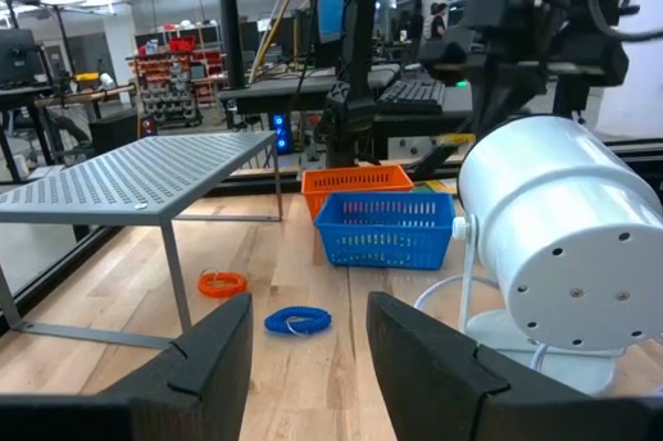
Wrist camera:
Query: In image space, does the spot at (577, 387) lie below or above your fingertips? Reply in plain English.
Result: In the shot, the spot at (577, 387) is below the fingertips.
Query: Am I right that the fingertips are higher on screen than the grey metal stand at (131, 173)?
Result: no
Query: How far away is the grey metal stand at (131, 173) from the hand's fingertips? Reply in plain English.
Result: approx 38 centimetres
